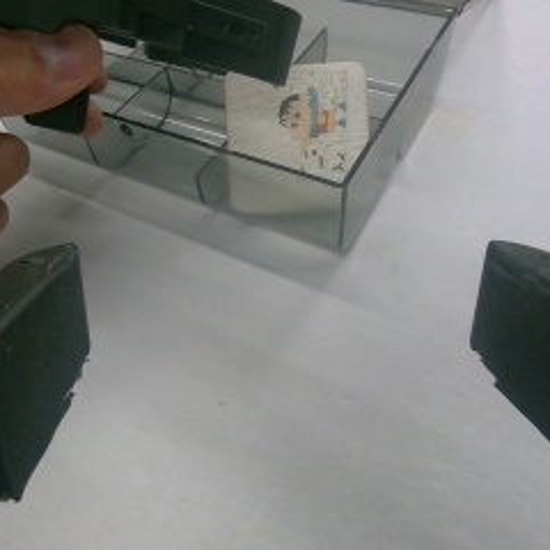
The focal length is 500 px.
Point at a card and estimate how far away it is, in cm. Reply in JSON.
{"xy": [296, 122], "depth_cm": 19.6}
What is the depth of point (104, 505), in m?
0.15
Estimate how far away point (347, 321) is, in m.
0.18
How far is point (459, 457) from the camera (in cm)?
14.9
